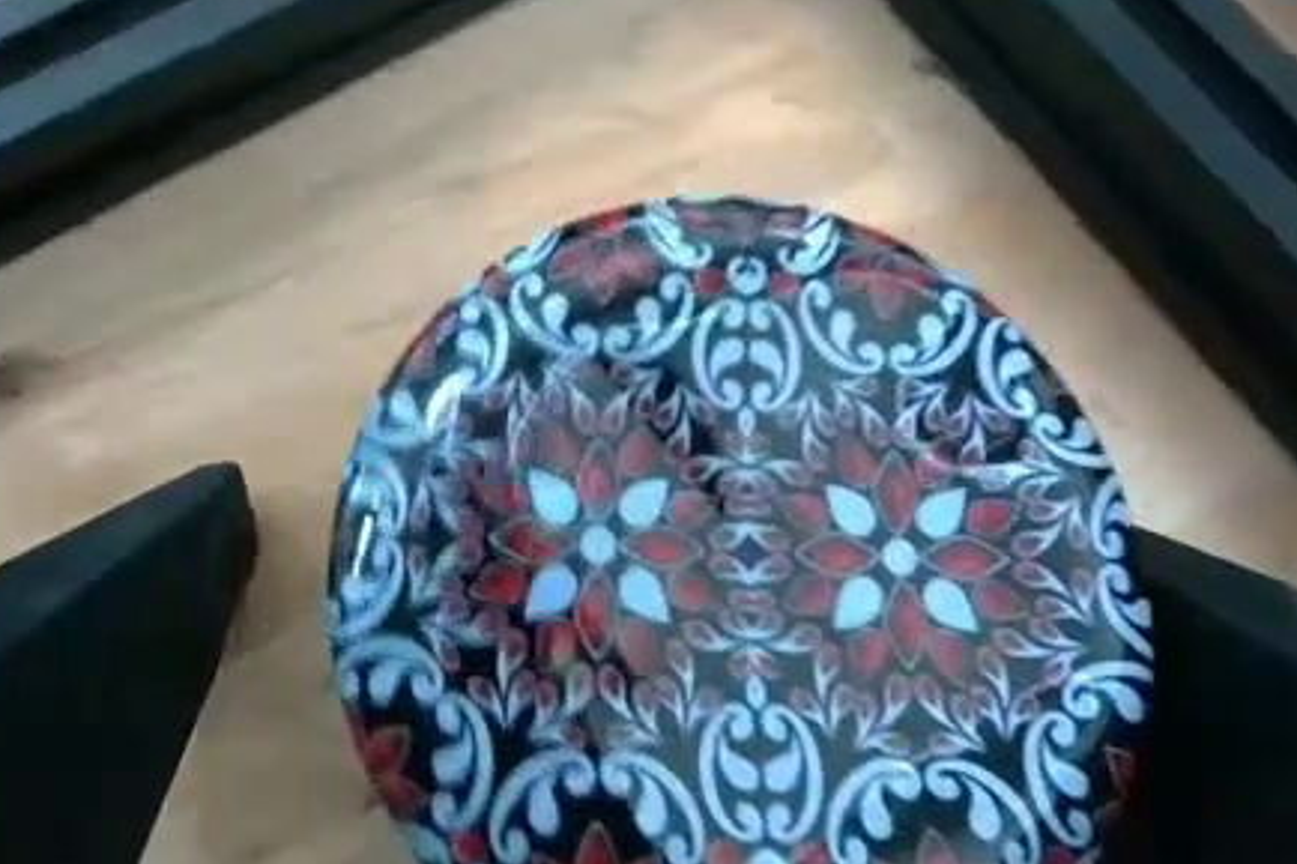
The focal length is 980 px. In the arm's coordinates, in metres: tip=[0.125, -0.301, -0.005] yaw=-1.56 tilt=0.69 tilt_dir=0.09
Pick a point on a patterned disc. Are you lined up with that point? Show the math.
Patterned disc: at (742, 611)
Where the gripper would land if lowered straight down: (623, 517)
Gap right in the image ~ 0.007 m
Gap up in the image ~ -0.013 m
Image right, in the arm's axes = (cos(yaw), sin(yaw)) = (cos(-1.56), sin(-1.56)) = (0.011, -1.000)
Image up, in the arm's axes = (-sin(yaw), cos(yaw)) = (1.000, 0.011)
Move = gap right * image right + gap up * image up = 0.007 * (0.011, -1.000) + (-0.013) * (1.000, 0.011) = (-0.013, -0.007) m
Target = tip + move = (0.125, -0.301) + (-0.013, -0.007) = (0.112, -0.308) m
Length of the move = sqrt((-0.013)**2 + (-0.007)**2) = 0.015 m
Lined up (within 0.02 m)? 0.015 < 0.02, so yes
